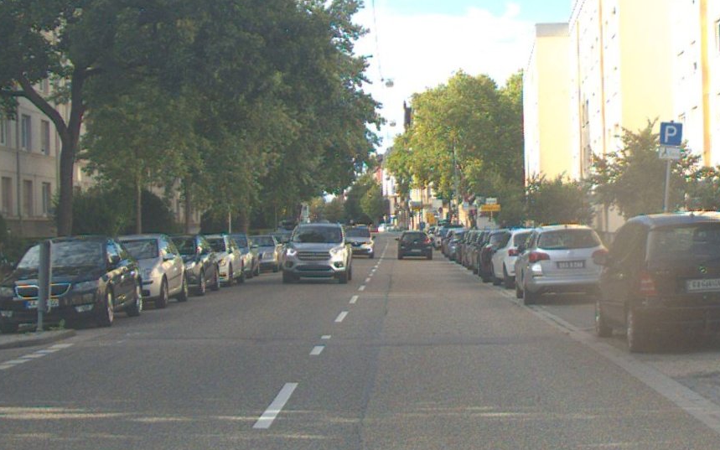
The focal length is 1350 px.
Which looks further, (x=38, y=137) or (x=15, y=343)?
(x=38, y=137)

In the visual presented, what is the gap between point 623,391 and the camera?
12304 mm

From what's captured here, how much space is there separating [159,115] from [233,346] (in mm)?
33478

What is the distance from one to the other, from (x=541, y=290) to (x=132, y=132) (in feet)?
93.8

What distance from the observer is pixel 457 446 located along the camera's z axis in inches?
376

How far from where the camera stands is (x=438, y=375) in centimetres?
1430

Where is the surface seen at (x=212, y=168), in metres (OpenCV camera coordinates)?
(-6.88, -2.56, 64.31)

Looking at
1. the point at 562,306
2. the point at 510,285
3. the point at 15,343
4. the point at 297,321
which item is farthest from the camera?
the point at 510,285

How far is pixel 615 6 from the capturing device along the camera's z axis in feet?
221

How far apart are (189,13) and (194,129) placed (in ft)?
59.2

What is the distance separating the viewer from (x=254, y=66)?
35.4m

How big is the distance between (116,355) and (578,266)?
11.8 metres

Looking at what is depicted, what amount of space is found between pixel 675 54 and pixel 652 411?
184 ft

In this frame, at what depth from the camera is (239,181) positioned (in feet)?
209

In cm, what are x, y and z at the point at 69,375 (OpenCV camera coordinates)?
(-302, 149, 1443)

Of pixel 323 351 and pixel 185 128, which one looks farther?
pixel 185 128

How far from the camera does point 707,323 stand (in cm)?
1537

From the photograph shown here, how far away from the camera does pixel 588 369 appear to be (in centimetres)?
1429

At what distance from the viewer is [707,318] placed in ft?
50.4

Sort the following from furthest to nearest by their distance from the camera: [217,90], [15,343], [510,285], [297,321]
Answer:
[217,90] → [510,285] → [297,321] → [15,343]

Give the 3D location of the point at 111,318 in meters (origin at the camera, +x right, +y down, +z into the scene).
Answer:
(-4.02, 1.44, 22.41)

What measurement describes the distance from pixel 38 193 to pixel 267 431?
60.3 metres

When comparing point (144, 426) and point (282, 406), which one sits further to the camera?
point (282, 406)
